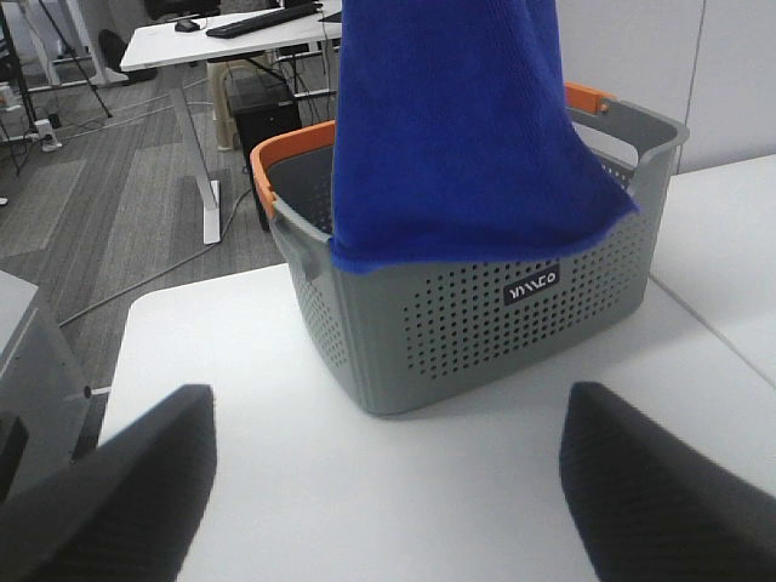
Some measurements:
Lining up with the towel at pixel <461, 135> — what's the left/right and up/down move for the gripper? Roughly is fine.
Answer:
5 centimetres to the right and 1 centimetre up.
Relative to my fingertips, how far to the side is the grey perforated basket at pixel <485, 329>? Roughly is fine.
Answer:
9 centimetres to the right.
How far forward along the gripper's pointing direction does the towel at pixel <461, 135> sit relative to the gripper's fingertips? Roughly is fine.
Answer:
29 centimetres.
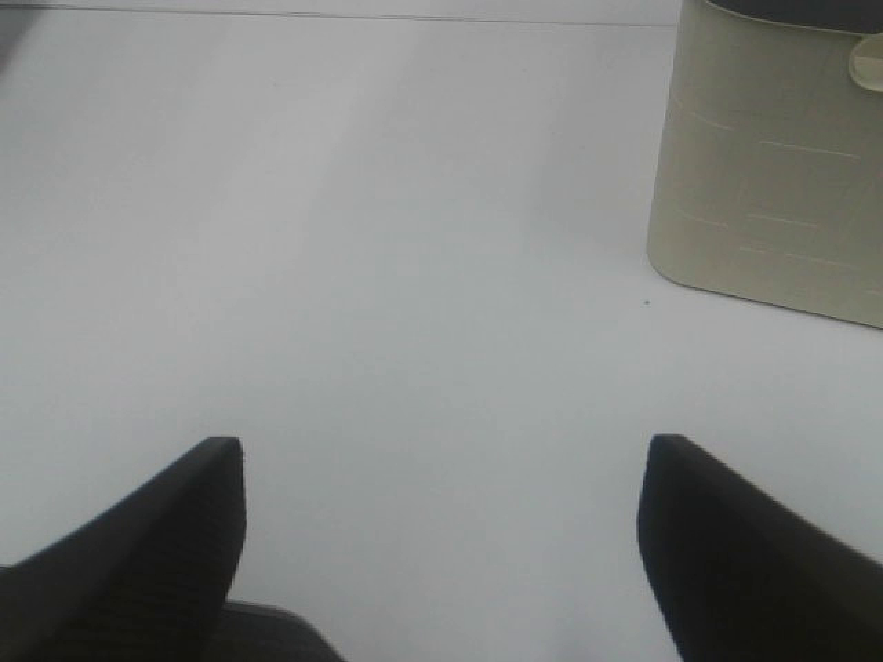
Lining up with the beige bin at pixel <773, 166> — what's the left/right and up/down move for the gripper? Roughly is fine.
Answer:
17 centimetres to the right and 1 centimetre up.
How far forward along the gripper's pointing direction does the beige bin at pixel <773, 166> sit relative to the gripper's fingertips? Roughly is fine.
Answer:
25 centimetres.
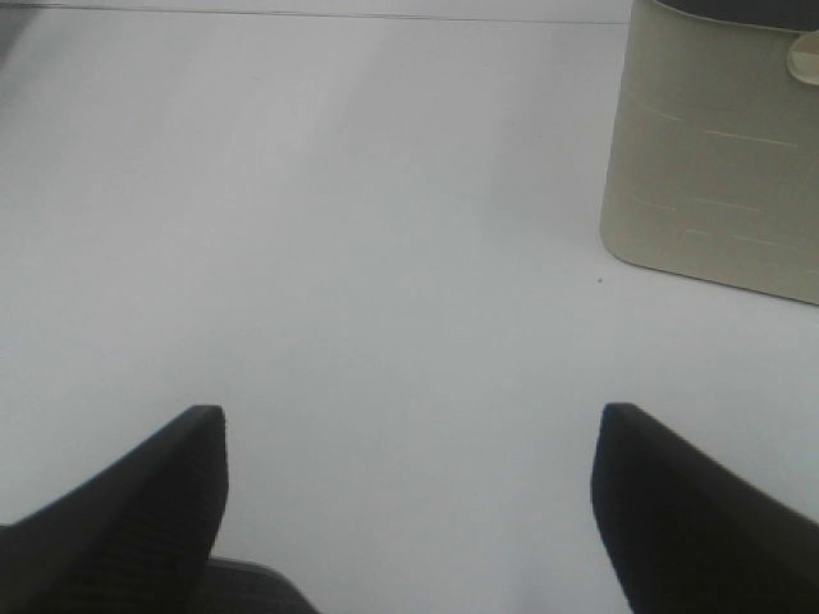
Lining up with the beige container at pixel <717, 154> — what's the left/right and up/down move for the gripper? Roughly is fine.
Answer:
17 centimetres to the right and 1 centimetre up.
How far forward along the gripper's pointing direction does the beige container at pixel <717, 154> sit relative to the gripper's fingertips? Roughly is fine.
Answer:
25 centimetres.
